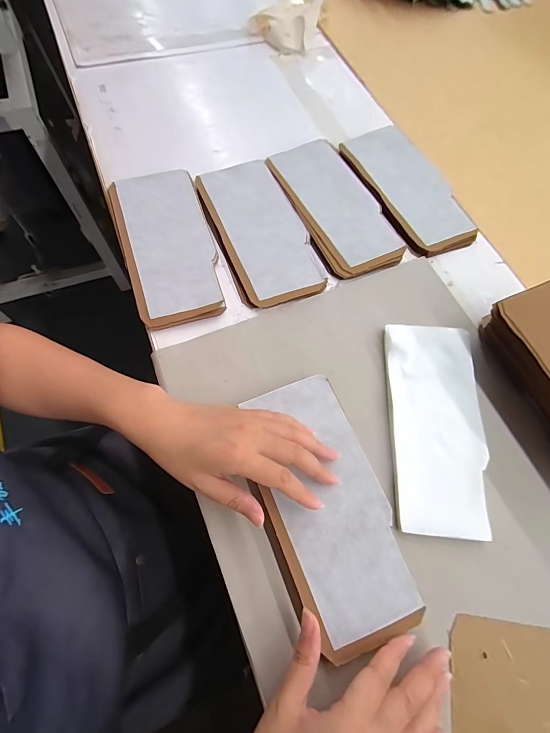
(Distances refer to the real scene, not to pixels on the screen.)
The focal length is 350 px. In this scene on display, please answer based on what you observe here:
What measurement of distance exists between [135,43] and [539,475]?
87.1 centimetres

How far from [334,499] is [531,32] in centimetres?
95.6

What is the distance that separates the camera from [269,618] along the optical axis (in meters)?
0.291

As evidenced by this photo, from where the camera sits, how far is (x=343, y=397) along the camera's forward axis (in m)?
0.373

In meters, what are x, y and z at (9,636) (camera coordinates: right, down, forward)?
(-0.175, 0.178, 0.228)

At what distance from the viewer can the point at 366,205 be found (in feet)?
1.528

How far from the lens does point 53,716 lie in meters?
0.233

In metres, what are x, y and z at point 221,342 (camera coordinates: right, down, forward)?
(-0.060, -0.027, 0.387)

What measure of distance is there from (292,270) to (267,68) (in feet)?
1.355

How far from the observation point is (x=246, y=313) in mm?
405

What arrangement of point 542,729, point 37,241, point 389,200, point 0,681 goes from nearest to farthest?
1. point 0,681
2. point 542,729
3. point 389,200
4. point 37,241

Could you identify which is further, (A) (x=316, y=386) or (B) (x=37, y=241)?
(B) (x=37, y=241)

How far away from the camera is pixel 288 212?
1.510 feet

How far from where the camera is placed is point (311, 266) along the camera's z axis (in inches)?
16.88

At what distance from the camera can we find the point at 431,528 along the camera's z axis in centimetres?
31.7

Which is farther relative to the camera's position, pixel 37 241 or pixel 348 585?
pixel 37 241

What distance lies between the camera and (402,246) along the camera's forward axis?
0.444 m

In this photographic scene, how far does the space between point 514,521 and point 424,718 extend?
0.592ft

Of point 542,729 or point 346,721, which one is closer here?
point 346,721

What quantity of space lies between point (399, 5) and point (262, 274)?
73.2cm

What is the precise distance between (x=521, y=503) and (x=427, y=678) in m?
0.179

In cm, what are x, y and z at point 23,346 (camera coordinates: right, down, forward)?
(-25.3, -2.0, 34.7)

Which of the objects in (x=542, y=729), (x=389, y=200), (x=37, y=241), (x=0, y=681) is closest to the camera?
(x=0, y=681)
